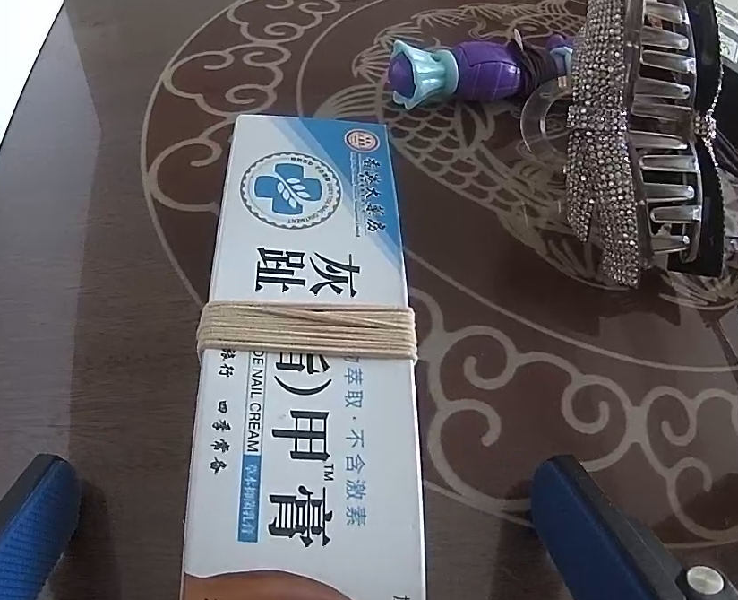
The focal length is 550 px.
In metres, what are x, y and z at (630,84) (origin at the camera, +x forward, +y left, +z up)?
(0.137, -0.076, 0.061)

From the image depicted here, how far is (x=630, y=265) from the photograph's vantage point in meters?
0.148

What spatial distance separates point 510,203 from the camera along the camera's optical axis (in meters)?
0.181

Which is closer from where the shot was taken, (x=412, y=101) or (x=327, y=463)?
(x=327, y=463)

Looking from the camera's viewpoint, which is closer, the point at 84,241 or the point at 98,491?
the point at 98,491

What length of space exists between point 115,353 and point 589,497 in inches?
4.74

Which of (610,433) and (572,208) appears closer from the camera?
(610,433)

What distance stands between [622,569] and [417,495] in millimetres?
40

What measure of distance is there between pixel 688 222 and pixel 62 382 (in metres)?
0.183

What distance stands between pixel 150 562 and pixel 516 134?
0.189 m

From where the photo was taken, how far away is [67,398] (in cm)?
12.7

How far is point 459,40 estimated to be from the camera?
0.800 ft

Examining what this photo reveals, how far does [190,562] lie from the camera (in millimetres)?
85

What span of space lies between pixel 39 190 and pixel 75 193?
16 millimetres

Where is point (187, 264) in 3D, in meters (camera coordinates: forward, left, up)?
(0.155, 0.053, 0.011)

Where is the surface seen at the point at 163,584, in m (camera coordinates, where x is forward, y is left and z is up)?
(0.106, 0.044, -0.064)

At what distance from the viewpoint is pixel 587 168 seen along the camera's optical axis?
14.9 cm

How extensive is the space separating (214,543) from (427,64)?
17.1 cm

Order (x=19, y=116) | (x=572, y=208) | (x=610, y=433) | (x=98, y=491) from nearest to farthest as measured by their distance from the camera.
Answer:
(x=98, y=491) < (x=610, y=433) < (x=572, y=208) < (x=19, y=116)

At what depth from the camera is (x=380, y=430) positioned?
0.104 m

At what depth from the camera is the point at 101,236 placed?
0.518 ft

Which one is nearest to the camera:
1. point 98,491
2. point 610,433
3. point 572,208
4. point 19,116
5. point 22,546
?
point 22,546

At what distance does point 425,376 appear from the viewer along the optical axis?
0.142m
